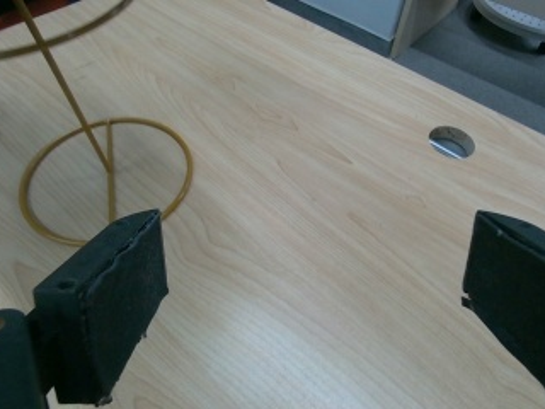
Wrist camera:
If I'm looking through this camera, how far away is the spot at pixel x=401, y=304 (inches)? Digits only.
11.4
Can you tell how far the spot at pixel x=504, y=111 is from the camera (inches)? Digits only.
52.4
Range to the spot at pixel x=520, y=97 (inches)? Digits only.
54.2
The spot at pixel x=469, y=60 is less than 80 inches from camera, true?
Yes
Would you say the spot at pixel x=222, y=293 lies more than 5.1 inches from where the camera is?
Yes
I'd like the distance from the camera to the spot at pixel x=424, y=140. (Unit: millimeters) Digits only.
399
